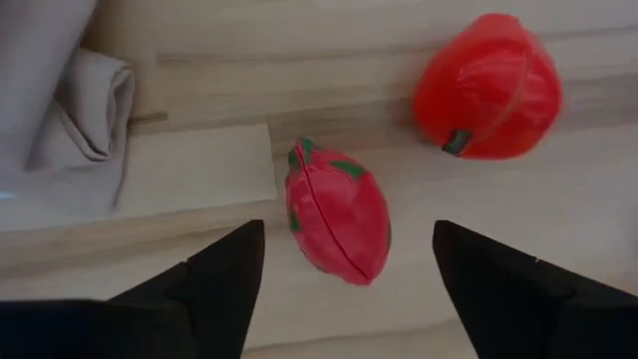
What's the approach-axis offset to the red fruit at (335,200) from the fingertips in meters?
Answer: 0.03 m
